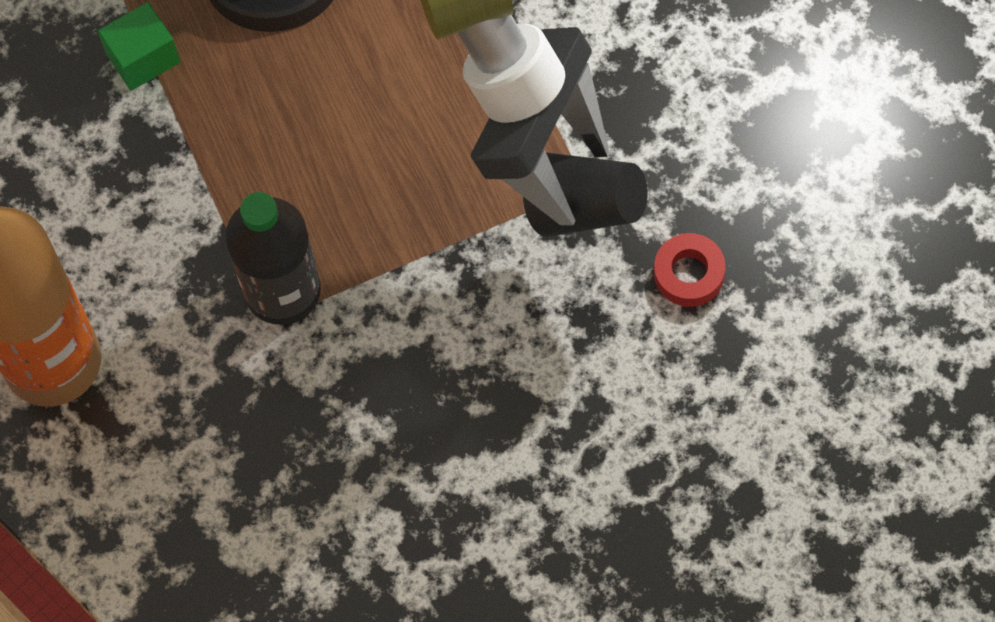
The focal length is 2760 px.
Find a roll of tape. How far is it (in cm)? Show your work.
Pixel: (696, 251)
Endpoints: (689, 233), (689, 305)
Span in the image = 305 − 233 = 72 px
True span ≈ 6.6 cm
Distance from the camera = focal length × true span ÷ span in the image = 2760 × 6.6 ÷ 72 = 253.0 cm
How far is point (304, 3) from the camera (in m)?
2.499
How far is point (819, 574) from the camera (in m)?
2.319
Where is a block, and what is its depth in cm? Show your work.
Pixel: (139, 46)
Endpoints: (122, 16), (156, 76)
Span in the image = √((156 − 122)² + (76 − 16)²) = 69 px
True span ≈ 6.2 cm
Distance from the camera = focal length × true span ÷ span in the image = 2760 × 6.2 ÷ 69 = 248.0 cm
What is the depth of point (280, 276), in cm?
232.2
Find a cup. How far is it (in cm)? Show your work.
Pixel: (593, 194)
Endpoints: (581, 230), (590, 158)
Span in the image = √((590 − 581)² + (230 − 158)²) = 73 px
True span ≈ 6.1 cm
Distance from the camera = focal length × true span ÷ span in the image = 2760 × 6.1 ÷ 73 = 230.6 cm
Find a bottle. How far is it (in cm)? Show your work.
Pixel: (273, 259)
Endpoints: (235, 270), (310, 245)
Span in the image = √((310 − 235)² + (270 − 245)²) = 79 px
True span ≈ 6.7 cm
Distance from the camera = focal length × true span ÷ span in the image = 2760 × 6.7 ÷ 79 = 234.1 cm
